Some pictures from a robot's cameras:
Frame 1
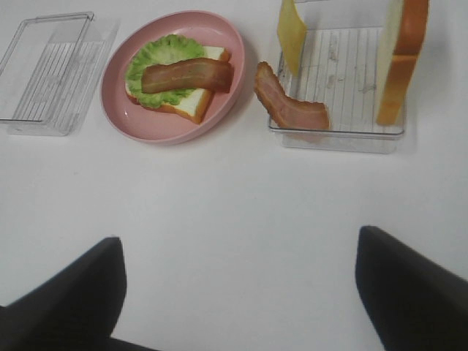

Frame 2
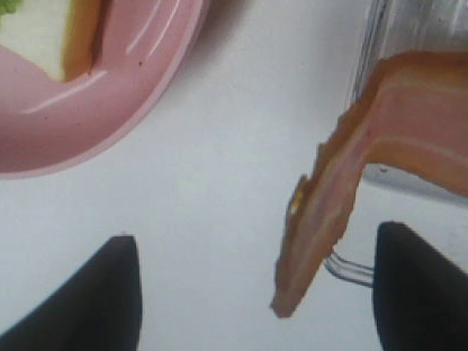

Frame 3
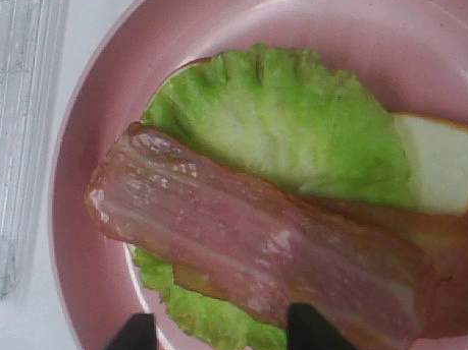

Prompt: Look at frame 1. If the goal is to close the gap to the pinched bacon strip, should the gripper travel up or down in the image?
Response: up

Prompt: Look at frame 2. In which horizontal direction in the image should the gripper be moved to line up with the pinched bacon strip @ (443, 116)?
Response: right

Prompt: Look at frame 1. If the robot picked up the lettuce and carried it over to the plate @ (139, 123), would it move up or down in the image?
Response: down

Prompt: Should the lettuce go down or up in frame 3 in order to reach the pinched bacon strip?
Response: down

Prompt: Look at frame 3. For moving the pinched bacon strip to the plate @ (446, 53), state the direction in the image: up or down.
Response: up

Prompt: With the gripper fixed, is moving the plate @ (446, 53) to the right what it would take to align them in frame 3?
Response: no

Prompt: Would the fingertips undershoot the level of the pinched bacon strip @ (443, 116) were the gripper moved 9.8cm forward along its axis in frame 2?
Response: no

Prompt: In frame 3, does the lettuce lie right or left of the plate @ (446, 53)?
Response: left

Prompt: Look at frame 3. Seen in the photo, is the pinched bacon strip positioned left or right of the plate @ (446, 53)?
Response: left

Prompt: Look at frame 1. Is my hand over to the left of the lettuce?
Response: no

